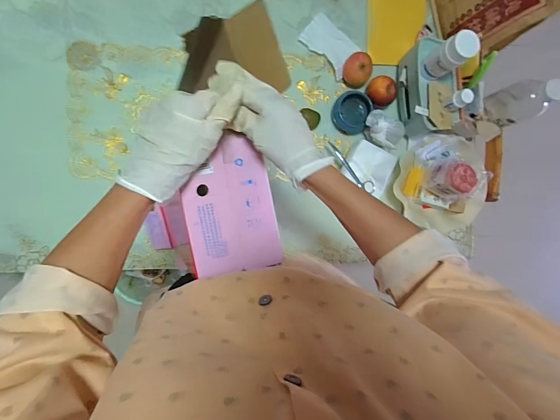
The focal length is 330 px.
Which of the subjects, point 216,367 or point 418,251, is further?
point 418,251

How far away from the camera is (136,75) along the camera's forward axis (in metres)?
0.75

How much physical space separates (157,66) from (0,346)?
26.26 inches

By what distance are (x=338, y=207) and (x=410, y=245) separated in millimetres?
84

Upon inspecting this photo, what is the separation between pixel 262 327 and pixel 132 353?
0.320 feet

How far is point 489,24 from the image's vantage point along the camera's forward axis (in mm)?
685

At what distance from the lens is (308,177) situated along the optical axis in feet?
1.19

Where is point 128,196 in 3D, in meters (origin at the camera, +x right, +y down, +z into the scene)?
(-0.146, -0.013, 0.316)

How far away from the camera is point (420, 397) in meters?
0.20

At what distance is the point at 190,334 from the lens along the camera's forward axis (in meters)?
0.26

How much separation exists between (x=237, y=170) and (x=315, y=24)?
56.0cm

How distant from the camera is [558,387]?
0.697 feet

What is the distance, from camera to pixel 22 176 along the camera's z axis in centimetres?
74.8

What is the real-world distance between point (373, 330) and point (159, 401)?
0.15 m

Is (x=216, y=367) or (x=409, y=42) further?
(x=409, y=42)

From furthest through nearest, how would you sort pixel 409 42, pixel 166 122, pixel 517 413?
pixel 409 42 > pixel 166 122 > pixel 517 413

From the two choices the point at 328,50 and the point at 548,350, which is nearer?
the point at 548,350

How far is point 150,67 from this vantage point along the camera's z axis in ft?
2.44

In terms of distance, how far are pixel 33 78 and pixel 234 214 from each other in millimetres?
655

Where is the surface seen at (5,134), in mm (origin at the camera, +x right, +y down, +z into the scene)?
(-611, -168, 731)

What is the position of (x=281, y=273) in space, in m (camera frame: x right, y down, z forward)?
(0.002, 0.062, 0.319)

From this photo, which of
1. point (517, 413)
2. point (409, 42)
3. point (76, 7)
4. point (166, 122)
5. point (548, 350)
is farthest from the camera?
point (409, 42)

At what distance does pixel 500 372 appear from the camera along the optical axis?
22.3 centimetres
